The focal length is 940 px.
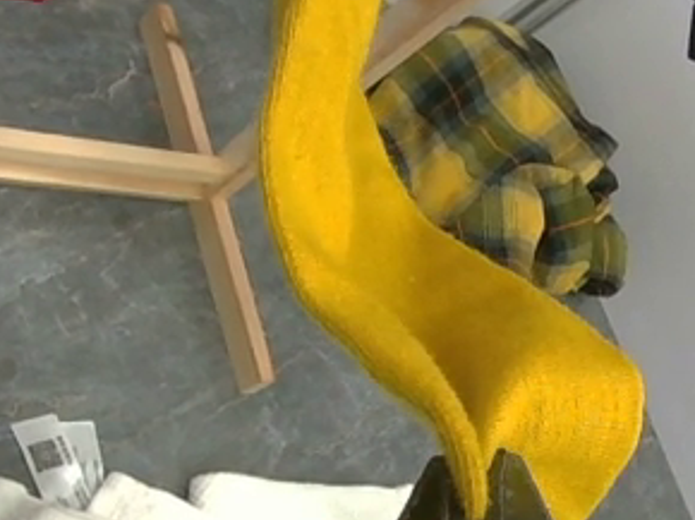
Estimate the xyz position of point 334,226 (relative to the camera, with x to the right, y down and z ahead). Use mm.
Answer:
(-2, -6, 174)

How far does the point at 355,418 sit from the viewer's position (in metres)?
0.649

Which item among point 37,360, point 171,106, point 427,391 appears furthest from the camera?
point 171,106

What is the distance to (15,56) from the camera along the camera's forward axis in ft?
1.973

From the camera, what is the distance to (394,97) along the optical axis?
776 millimetres

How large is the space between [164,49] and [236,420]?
25.5 cm

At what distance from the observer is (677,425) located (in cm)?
93.3

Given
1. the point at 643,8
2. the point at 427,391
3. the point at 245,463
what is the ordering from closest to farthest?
the point at 427,391
the point at 245,463
the point at 643,8

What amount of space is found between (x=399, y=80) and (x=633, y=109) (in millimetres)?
318

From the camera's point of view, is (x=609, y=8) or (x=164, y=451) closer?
(x=164, y=451)

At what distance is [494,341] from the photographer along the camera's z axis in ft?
0.523

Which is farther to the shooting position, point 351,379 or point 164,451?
point 351,379

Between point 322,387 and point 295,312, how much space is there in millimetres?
55

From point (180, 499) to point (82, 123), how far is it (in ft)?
0.784

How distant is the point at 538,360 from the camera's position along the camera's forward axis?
15.6 centimetres

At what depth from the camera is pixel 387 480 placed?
0.642 meters

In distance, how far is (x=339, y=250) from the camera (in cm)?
17.3

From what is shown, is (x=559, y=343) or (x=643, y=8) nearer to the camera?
(x=559, y=343)

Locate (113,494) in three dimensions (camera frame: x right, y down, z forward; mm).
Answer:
(-120, 123, 499)

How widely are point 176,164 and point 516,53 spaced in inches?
15.62

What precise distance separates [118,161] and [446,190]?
28.9 centimetres

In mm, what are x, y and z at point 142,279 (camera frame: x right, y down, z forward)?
(-121, 13, 586)

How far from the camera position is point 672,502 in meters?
0.885
